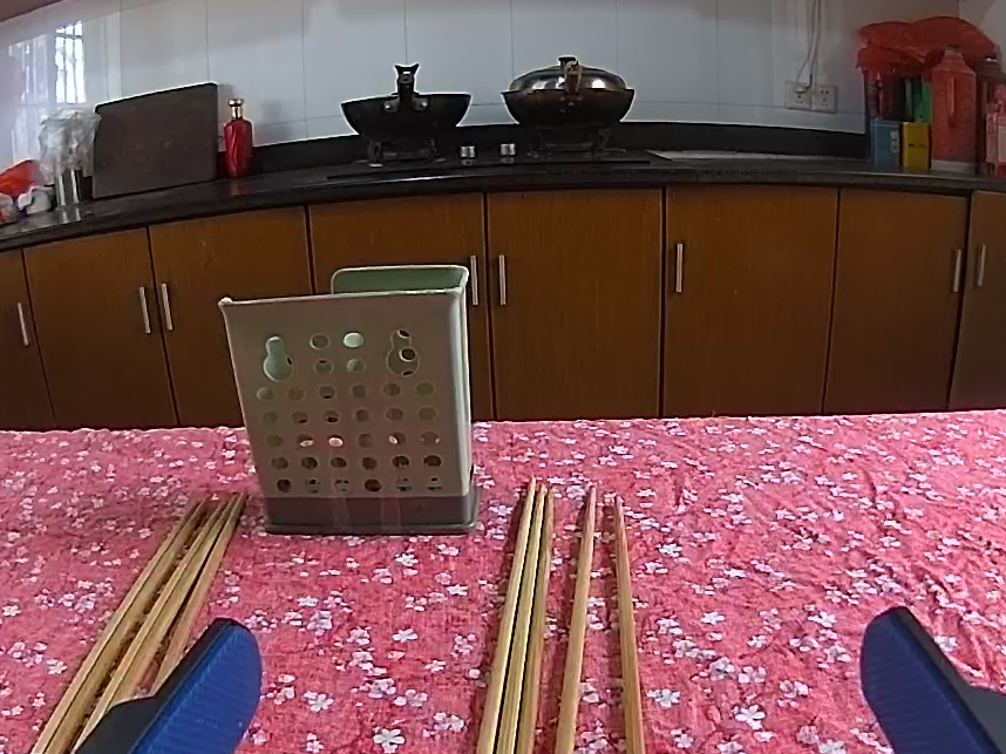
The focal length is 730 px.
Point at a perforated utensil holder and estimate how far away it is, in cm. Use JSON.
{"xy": [352, 384], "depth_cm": 37.5}
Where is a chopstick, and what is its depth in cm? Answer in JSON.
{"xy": [625, 600], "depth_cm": 34.4}
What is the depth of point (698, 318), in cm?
159.2
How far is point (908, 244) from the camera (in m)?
1.567
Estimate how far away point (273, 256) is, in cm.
143.8
